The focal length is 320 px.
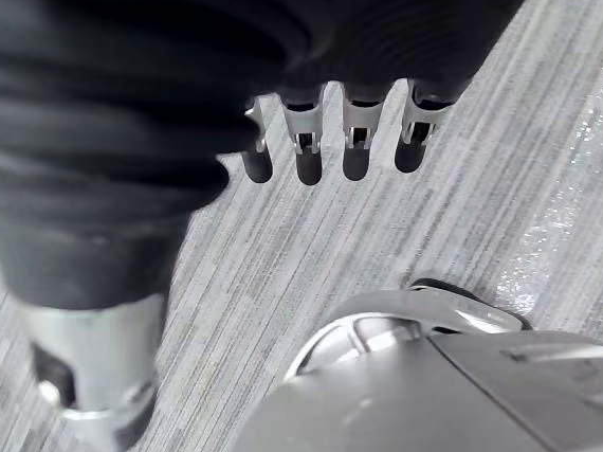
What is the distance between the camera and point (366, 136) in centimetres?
15.9

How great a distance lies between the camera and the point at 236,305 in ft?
2.198

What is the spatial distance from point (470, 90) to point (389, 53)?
0.602 m

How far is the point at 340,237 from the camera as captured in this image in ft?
2.017

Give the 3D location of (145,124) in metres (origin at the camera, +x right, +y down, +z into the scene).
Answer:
(-0.025, -0.016, 0.052)

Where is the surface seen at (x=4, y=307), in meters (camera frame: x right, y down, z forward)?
(-0.860, 0.237, 0.924)

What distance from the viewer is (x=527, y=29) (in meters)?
0.552

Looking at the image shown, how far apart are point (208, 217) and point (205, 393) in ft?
1.226

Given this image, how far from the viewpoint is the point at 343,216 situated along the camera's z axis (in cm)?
61.9

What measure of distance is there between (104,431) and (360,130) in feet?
0.475

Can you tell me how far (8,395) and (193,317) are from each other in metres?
0.654

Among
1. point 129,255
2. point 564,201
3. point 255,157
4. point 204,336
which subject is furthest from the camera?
point 204,336

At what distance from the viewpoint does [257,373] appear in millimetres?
636

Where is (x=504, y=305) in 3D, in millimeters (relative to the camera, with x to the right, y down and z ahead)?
(325, 128, 509)

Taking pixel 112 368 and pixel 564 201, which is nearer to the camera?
pixel 112 368

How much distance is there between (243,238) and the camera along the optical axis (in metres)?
0.685

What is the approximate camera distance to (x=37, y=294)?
0.060 m

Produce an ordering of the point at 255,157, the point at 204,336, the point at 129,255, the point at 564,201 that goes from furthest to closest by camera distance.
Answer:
the point at 204,336, the point at 564,201, the point at 255,157, the point at 129,255

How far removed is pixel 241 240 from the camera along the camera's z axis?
2.251 feet

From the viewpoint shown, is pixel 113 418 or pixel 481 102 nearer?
pixel 113 418

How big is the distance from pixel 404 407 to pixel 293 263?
480mm

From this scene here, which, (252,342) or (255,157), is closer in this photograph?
(255,157)

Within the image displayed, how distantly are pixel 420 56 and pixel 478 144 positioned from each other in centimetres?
56.2
